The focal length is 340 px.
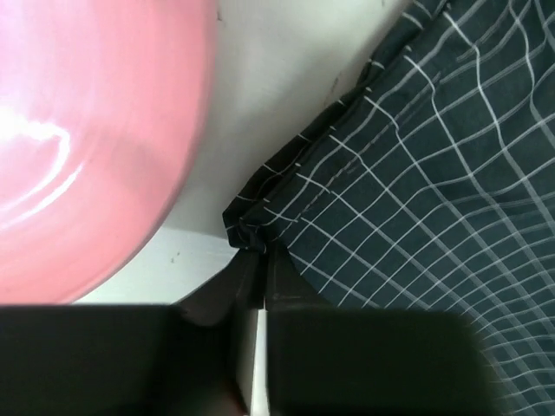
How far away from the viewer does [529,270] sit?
0.609 feet

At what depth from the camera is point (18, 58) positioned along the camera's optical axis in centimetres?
9.1

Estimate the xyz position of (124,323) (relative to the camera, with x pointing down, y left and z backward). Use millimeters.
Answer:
(11, 15, -33)

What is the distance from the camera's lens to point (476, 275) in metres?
0.186

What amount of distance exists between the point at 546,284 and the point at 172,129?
0.216 metres

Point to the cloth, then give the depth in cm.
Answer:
(416, 173), 14.6 cm

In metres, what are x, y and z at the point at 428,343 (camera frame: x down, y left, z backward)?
(0.012, -0.014, -0.032)

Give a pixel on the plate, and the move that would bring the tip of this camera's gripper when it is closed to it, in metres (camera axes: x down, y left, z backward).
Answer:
(78,130), offset (-0.042, 0.056, 0.044)

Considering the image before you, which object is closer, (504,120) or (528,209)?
(504,120)

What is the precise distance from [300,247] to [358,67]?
7.7 centimetres

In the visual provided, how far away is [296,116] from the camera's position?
0.124 meters

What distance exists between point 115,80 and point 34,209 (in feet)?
0.186

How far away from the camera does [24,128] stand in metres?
0.102

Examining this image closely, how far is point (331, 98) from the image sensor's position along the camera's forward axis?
0.407 feet

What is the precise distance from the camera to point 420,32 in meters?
0.113

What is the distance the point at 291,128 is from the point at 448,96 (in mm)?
61

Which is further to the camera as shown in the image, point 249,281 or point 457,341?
point 249,281

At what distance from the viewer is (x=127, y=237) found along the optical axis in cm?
11.6

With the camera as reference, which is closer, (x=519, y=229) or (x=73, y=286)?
(x=73, y=286)
